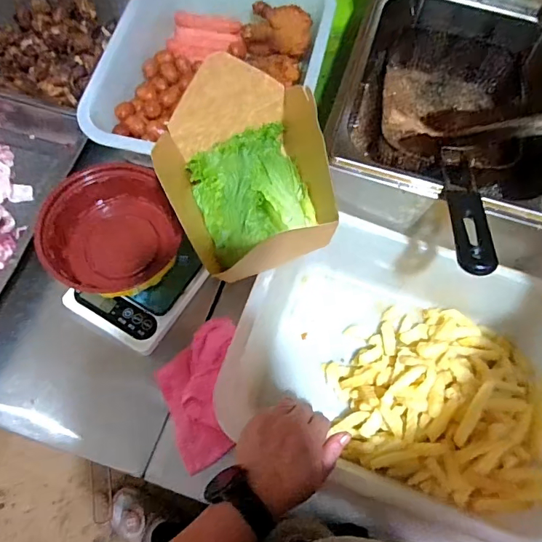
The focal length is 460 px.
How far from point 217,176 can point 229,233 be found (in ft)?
0.226

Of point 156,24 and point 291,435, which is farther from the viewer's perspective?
point 156,24

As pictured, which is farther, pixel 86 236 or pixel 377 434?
pixel 86 236

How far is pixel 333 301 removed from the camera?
2.047 ft

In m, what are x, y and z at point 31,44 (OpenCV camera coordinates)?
(-0.377, -0.352, 0.742)

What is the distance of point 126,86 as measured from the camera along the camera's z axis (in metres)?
0.699

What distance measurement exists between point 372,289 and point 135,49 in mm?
499

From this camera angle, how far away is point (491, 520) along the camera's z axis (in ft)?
1.496

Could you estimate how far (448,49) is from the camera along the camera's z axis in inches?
27.24

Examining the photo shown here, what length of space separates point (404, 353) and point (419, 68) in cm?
43.0

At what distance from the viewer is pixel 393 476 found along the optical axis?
477mm

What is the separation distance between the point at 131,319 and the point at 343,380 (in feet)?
0.898

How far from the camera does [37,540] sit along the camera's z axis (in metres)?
1.198

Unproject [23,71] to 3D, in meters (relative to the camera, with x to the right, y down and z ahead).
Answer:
(-0.391, -0.310, 0.742)

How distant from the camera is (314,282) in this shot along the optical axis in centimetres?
63.0

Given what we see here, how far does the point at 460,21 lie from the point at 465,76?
2.87 inches

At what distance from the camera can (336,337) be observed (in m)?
0.601

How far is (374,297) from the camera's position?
62.7 cm

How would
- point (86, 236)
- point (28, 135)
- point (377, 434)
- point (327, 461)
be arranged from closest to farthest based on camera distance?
point (327, 461), point (377, 434), point (86, 236), point (28, 135)

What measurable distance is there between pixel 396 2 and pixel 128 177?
0.440m

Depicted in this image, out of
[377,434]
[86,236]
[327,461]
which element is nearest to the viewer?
[327,461]

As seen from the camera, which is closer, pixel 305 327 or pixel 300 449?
pixel 300 449

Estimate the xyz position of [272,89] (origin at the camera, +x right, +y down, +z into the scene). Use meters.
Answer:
(0.001, -0.202, 0.535)
